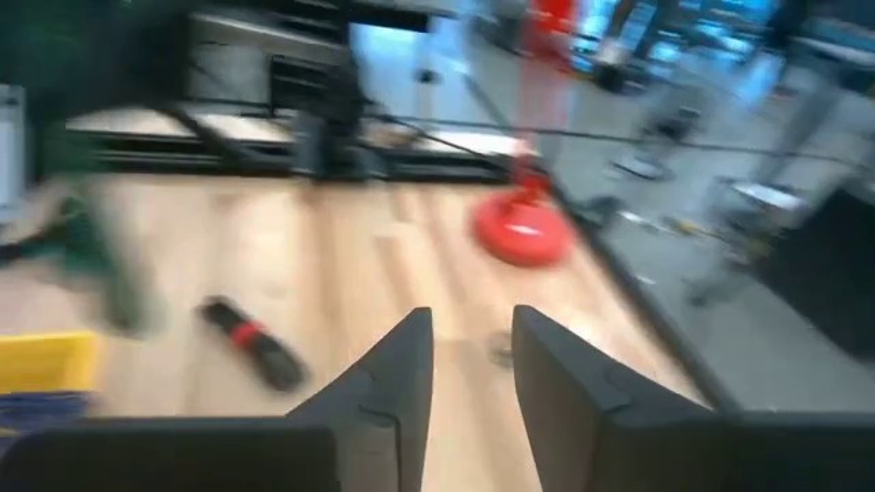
Q1. Determine the lateral and vertical displacement of the end effector required to align it with the yellow basket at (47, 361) in the tool frame.
A1. left: 294 mm, then down: 134 mm

Q2. The red strap at (248, 328): left or right of the hand?
A2. left

Q3. Looking at the wrist camera feed, what's the up/down separation between the red strap at (248, 328) and the gripper's pointing line?
A3. down: 155 mm

